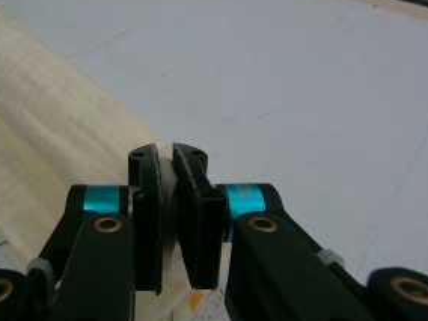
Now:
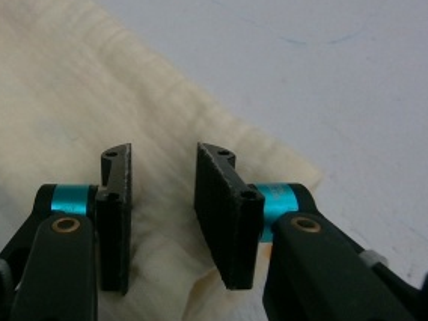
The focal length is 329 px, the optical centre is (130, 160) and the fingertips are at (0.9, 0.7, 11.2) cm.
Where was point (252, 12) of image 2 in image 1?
[193, 97]
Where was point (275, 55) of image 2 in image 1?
[211, 131]
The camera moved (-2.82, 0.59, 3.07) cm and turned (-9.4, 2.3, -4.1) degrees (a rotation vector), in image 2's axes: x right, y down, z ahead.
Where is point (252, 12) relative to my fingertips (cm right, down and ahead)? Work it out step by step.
Same point in image 1: (193, 97)
Lens distortion: small
Corrected for the turn = (193, 97) rotated by (9.4, -2.3, 4.1) degrees = (188, 44)
Parallax in x = 188 - 252 = -64 px
Pixels from centre = 188 - 130 = 58 px
Depth = (focal length * move right - pixels from centre * move ahead) / parallax = (329 * (-2.82) - 58 * 3.07) / (-64) = (-927.78 - 178.06) / (-64) = -1105.84 / (-64) = 17.3 cm
Right of the camera = (x - centre x) * depth / focal length = (252 - 130) * 17.3 / 329 = 6.4 cm
Down from the camera = (y - centre y) * depth / focal length = (12 - 160) * 17.3 / 329 = -7.8 cm
From the fingertips = (right, down, depth) - fingertips = (6.4, -7.8, 17.3) - (0.9, 0.7, 11.2) = (5.5, -8.5, 6.1) cm
Between the fingers? no
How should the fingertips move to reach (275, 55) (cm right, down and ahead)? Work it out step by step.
Same point in image 1: (211, 131)
Lens distortion: small
Corrected for the turn = (211, 131) rotated by (9.4, -2.3, 4.1) degrees = (203, 81)
Parallax in x = 203 - 275 = -72 px
Pixels from centre = 203 - 130 = 73 px
Depth = (focal length * move right - pixels from centre * move ahead) / parallax = (329 * (-2.82) - 73 * 3.07) / (-72) = (-927.78 - 224.11) / (-72) = -1151.89 / (-72) = 16.0 cm
Right of the camera = (x - centre x) * depth / focal length = (275 - 130) * 16.0 / 329 = 7.1 cm
Down from the camera = (y - centre y) * depth / focal length = (55 - 160) * 16.0 / 329 = -5.1 cm
From the fingertips = (right, down, depth) - fingertips = (7.1, -5.1, 16.0) - (0.9, 0.7, 11.2) = (6.2, -5.8, 4.8) cm
Between the fingers? no
